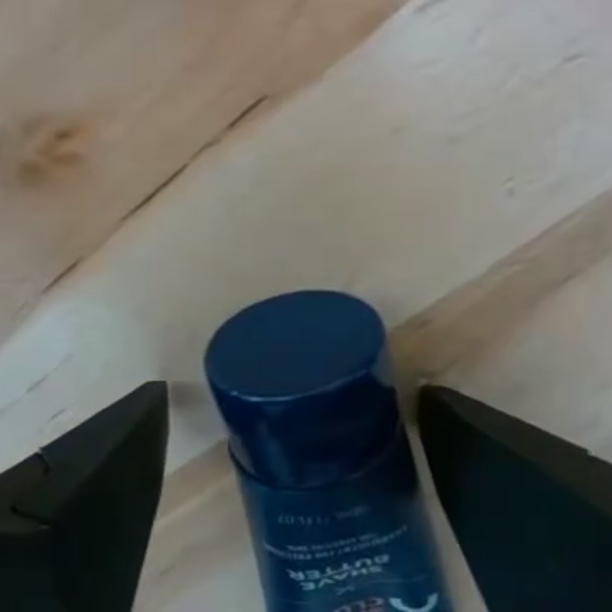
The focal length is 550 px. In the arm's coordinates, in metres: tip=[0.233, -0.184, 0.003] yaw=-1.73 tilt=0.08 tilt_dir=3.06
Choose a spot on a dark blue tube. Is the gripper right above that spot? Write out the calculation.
Dark blue tube: at (318, 459)
Spot straight below the gripper: (297, 407)
Error right in the picture ≈ 0.001 m
Error up in the picture ≈ 0.005 m, ignoring height (the point only appears below the landing spot because of the viewpoint)
Picture right, in the arm's axes = (cos(yaw), sin(yaw)) = (cos(-1.73), sin(-1.73)) = (-0.159, -0.987)
Picture up, in the arm's axes = (-sin(yaw), cos(yaw)) = (0.987, -0.159)
Move = error right × picture right + error up × picture up = 0.001 × (-0.159, -0.987) + 0.005 × (0.987, -0.159) = (0.005, -0.002) m
Goal = tip + move = (0.233, -0.184) + (0.005, -0.002) = (0.238, -0.186) m
Distance to move = √(0.005² + (-0.002)²) = 0.005 m
Lined up (within 0.02 m)? 0.005 < 0.02, so yes
